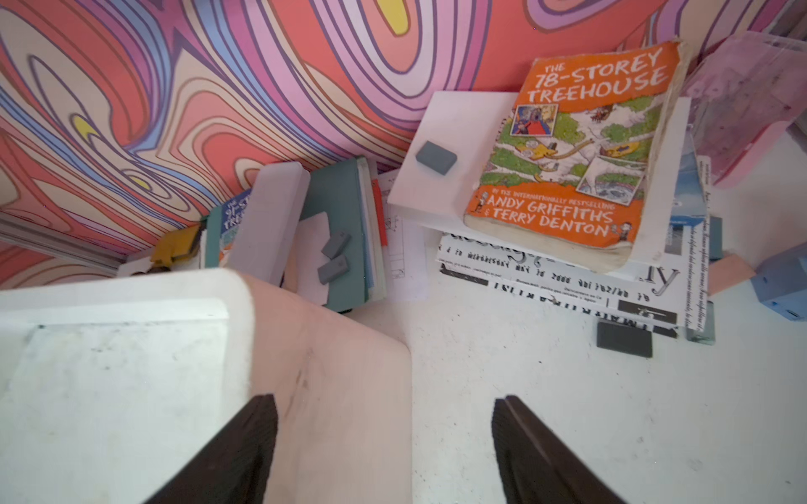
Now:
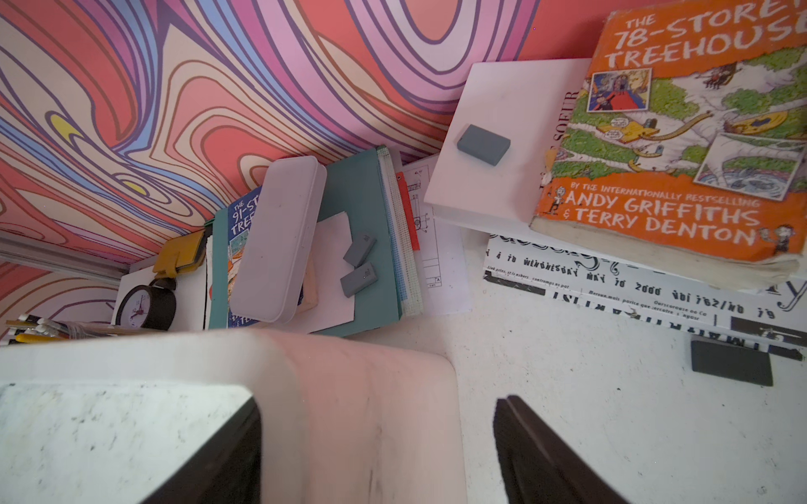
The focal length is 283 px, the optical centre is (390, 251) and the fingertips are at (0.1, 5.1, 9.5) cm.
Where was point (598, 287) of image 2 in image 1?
[523, 276]
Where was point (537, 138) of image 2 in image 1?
[477, 154]
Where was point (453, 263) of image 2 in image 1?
[415, 258]
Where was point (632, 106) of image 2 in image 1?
[541, 132]
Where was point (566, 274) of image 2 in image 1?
[500, 266]
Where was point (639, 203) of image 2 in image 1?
[537, 205]
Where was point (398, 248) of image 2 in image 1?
[369, 243]
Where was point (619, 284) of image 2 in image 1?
[539, 274]
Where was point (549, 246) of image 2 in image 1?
[488, 242]
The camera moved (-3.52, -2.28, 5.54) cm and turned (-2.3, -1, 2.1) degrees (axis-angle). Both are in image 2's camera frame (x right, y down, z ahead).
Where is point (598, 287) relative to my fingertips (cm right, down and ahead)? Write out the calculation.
Match in image 1: (523, 276)
Lens distortion: small
Corrected for the turn = (523, 276) rotated by (2.3, 1, -2.1) degrees = (529, 260)
Shift in x = 529 - 598 = -69 px
Pixels from centre = 529 - 390 = 139 px
Depth = (focal length * move right - pixels from centre * move ahead) / shift = (283 * (-3.52) - 139 * 5.54) / (-69) = (-996.16 - 770.06) / (-69) = -1766.22 / (-69) = 25.6 cm
Right of the camera ~ 19.0 cm
Down from the camera ~ 3.1 cm
Offset = (right, down, depth) - fingertips = (19.0, 3.1, 25.6) - (0.1, 5.1, 9.5) = (18.9, -2.0, 16.1) cm
If I closed now, would that point be between the fingertips? no
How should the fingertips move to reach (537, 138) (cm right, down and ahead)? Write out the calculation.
Match in image 1: (477, 154)
Lens distortion: small
Corrected for the turn = (477, 154) rotated by (2.3, 1, -2.1) degrees = (480, 137)
Shift in x = 480 - 537 = -57 px
Pixels from centre = 480 - 390 = 90 px
Depth = (focal length * move right - pixels from centre * move ahead) / shift = (283 * (-3.52) - 90 * 5.54) / (-57) = (-996.16 - 498.6) / (-57) = -1494.76 / (-57) = 26.2 cm
Right of the camera ~ 13.7 cm
Down from the camera ~ -9.8 cm
Offset = (right, down, depth) - fingertips = (13.7, -9.8, 26.2) - (0.1, 5.1, 9.5) = (13.6, -14.9, 16.7) cm
If I closed now, would that point be between the fingertips? no
